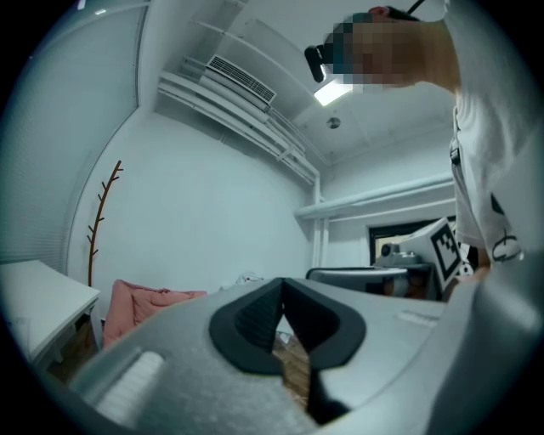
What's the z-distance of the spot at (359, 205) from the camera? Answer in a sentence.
The camera sees the spot at (359, 205) at a depth of 5.1 feet.
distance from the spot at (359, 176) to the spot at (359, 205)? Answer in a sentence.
Between the spot at (359, 176) and the spot at (359, 205), the distance is 2.4 feet.
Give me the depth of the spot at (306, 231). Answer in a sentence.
Relative to the camera, the spot at (306, 231) sits at a depth of 8.5 feet.
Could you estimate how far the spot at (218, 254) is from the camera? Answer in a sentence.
Seen from the camera, the spot at (218, 254) lies at a depth of 4.8 feet.
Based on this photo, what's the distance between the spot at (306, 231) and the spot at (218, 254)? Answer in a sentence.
The distance of the spot at (306, 231) from the spot at (218, 254) is about 5.8 feet.
